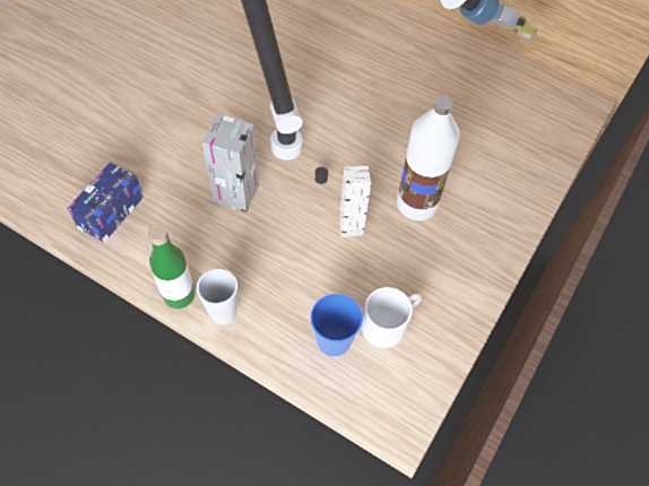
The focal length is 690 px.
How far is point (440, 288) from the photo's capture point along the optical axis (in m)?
1.354

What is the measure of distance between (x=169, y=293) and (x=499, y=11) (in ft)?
2.652

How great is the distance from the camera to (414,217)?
142.5 cm

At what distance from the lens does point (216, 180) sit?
136.2 centimetres

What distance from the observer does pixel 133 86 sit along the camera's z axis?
1.589m

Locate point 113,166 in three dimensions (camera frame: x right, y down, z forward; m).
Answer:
(-0.412, -0.149, 1.383)

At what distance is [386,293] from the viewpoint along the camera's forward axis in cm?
127.5

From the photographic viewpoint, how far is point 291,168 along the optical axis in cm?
148.8

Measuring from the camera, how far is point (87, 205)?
1.337 meters

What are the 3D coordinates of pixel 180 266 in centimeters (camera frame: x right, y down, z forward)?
(-24.6, 4.0, 120.3)

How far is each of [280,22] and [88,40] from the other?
45.2cm

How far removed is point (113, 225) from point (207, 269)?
0.676 ft

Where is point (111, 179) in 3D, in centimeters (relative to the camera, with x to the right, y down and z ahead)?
(-41.2, -12.4, 136.8)

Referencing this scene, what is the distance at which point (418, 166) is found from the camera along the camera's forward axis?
128.5 cm

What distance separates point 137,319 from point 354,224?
1.015 metres

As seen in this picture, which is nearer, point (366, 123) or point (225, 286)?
point (225, 286)

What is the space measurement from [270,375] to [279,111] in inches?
20.32

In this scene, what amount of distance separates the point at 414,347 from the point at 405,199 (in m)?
0.302

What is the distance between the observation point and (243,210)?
56.19 inches
